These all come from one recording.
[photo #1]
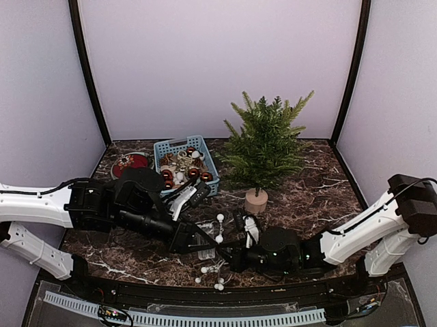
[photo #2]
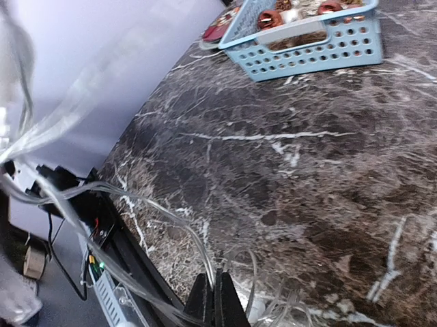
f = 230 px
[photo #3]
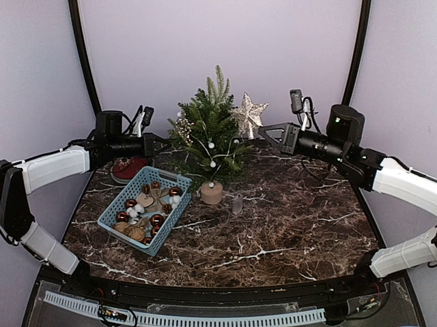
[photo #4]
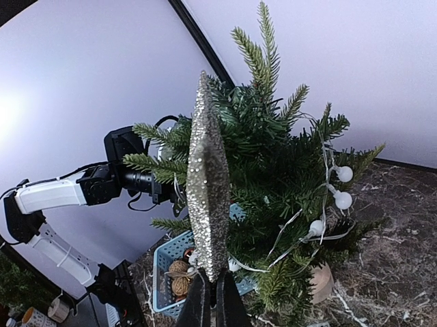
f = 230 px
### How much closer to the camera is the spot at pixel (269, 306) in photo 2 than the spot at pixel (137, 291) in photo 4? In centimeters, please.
44.0 cm.

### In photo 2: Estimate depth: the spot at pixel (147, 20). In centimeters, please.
Roughly 58.4 cm.

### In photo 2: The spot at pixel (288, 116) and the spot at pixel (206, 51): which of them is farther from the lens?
The spot at pixel (206, 51).

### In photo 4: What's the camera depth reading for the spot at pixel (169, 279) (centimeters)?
Roughly 53.9 cm.

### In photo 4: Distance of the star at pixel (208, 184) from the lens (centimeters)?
Roughly 8.6 cm.

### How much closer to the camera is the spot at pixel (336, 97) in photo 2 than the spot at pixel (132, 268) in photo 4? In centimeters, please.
47.8 cm.

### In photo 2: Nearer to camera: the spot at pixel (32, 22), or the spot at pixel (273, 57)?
The spot at pixel (273, 57).

